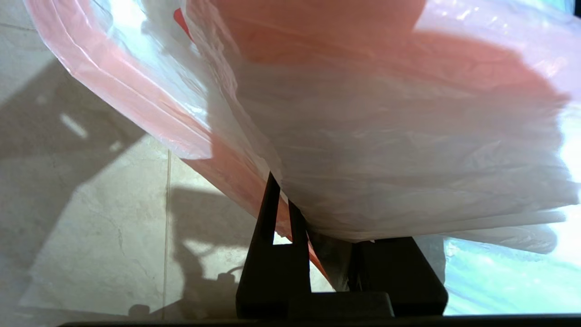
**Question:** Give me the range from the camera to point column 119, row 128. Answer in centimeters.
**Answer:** Approximately 30.6 cm.

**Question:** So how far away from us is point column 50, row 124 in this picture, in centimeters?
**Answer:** Approximately 30.2 cm.

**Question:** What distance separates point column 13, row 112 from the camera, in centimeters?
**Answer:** Approximately 29.3 cm.

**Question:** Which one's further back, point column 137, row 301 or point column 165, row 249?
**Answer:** Point column 137, row 301.

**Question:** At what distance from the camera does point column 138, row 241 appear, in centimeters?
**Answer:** Approximately 38.8 cm.

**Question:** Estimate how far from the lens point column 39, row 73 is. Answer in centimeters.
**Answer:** Approximately 27.8 cm.

